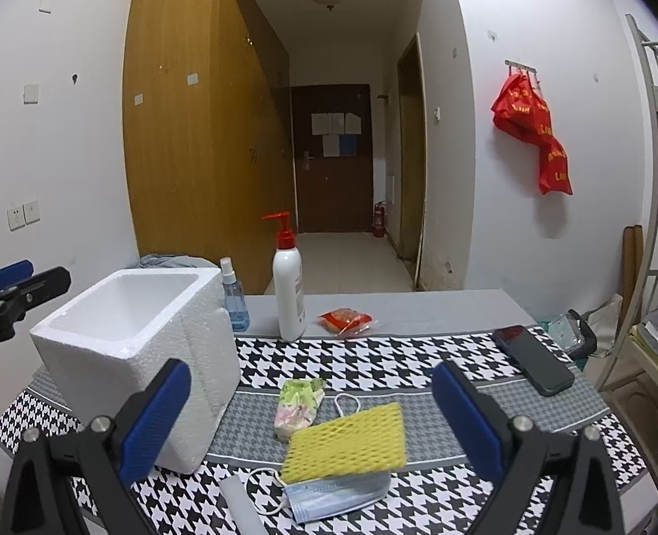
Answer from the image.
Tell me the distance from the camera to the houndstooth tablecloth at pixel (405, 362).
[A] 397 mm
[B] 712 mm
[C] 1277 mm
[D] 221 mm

[A] 397 mm

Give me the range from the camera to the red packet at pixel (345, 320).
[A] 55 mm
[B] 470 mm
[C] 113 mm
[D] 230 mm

[B] 470 mm

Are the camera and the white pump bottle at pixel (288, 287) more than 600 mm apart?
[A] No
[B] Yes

[A] No

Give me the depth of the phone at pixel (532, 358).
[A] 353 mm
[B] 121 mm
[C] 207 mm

[A] 353 mm

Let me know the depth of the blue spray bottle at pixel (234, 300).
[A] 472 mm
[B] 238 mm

[A] 472 mm

